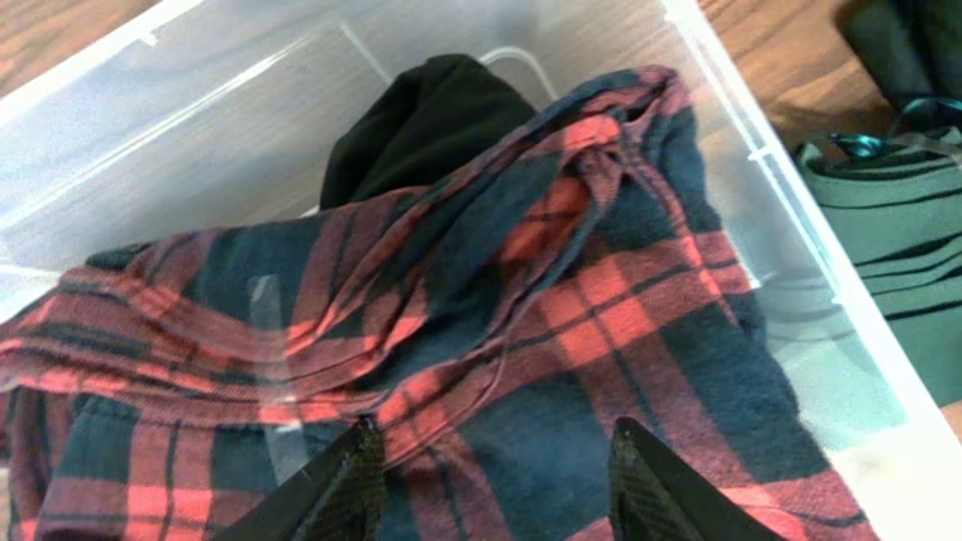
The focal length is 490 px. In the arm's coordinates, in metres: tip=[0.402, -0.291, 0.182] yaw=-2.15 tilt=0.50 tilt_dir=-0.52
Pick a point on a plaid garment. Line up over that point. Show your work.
Plaid garment: at (516, 305)
Spot straight below the gripper: (487, 383)
Offset right in the image ≈ 0.008 m
Offset up in the image ≈ 0.026 m
Image right, in the arm's axes = (cos(yaw), sin(yaw)) = (cos(-2.15), sin(-2.15)) = (-0.547, -0.837)
Image up, in the arm's axes = (-sin(yaw), cos(yaw)) = (0.837, -0.547)
Move = offset right · image right + offset up · image up = 0.008 · (-0.547, -0.837) + 0.026 · (0.837, -0.547) = (0.017, -0.021) m
New position = tip + move = (0.402, -0.291) + (0.017, -0.021) = (0.419, -0.312) m
Length of the move = √(0.017² + (-0.021)²) = 0.027 m
Lined up already (within 0.02 m)? 0.027 ≥ 0.02, so no
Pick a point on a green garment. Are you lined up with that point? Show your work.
Green garment: at (887, 196)
Spot straight below the gripper: (487, 383)
Offset right in the image ≈ 0.171 m
Offset up in the image ≈ 0.073 m
Image right, in the arm's axes = (cos(yaw), sin(yaw)) = (cos(-2.15), sin(-2.15)) = (-0.547, -0.837)
Image up, in the arm's axes = (-sin(yaw), cos(yaw)) = (0.837, -0.547)
Move = offset right · image right + offset up · image up = 0.171 · (-0.547, -0.837) + 0.073 · (0.837, -0.547) = (-0.032, -0.183) m
New position = tip + move = (0.402, -0.291) + (-0.032, -0.183) = (0.370, -0.474) m
Length of the move = √((-0.032)² + (-0.183)²) = 0.186 m
Lined up (within 0.02 m)? 0.186 ≥ 0.02, so no
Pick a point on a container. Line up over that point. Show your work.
Container: at (169, 137)
Spot straight below the gripper: (487, 383)
Offset right in the image ≈ -0.133 m
Offset up in the image ≈ 0.091 m
Image right, in the arm's axes = (cos(yaw), sin(yaw)) = (cos(-2.15), sin(-2.15)) = (-0.547, -0.837)
Image up, in the arm's axes = (-sin(yaw), cos(yaw)) = (0.837, -0.547)
Move = offset right · image right + offset up · image up = -0.133 · (-0.547, -0.837) + 0.091 · (0.837, -0.547) = (0.149, 0.062) m
New position = tip + move = (0.402, -0.291) + (0.149, 0.062) = (0.551, -0.229) m
Length of the move = √(0.149² + 0.062²) = 0.161 m
Lined up already (within 0.02 m)? 0.161 ≥ 0.02, so no
